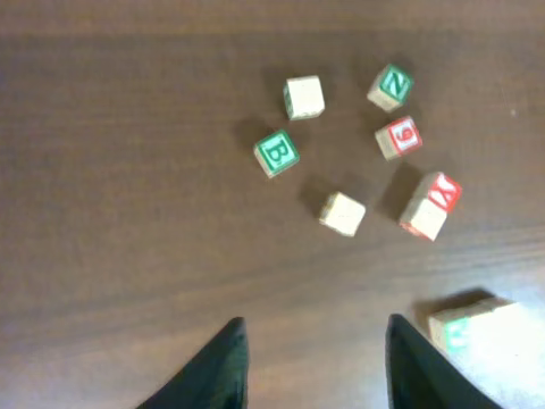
For a two-finger grasp, how wide is the pale outlined cube @ (x=302, y=94)?
Options: 3 cm | 1 cm | 2 cm
Answer:
3 cm
What's the distance from my viewpoint to the pale outlined cube @ (x=302, y=94)?
Options: 22 cm | 9 cm | 34 cm | 14 cm
Answer:
34 cm
